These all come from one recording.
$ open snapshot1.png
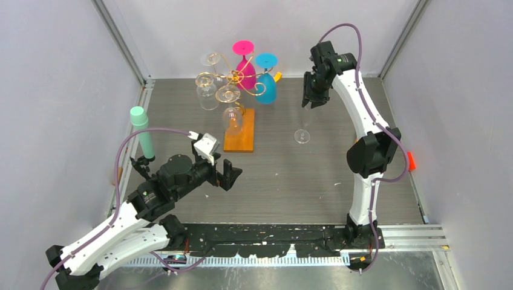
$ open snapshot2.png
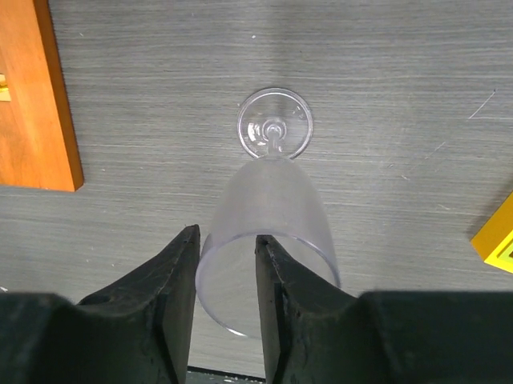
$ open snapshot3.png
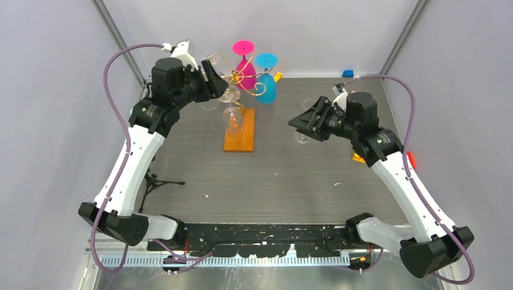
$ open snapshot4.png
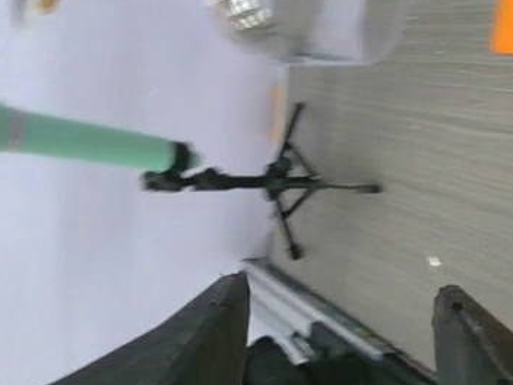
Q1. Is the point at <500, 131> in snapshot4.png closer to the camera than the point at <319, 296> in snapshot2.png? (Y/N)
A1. N

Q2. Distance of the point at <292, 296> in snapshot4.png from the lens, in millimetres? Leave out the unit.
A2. 798

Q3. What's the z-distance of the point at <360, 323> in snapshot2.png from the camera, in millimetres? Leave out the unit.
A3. 36

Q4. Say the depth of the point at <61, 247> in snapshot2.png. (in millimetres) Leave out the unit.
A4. 416

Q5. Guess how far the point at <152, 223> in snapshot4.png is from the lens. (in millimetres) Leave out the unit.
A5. 875

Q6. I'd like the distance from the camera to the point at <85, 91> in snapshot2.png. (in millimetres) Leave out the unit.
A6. 320

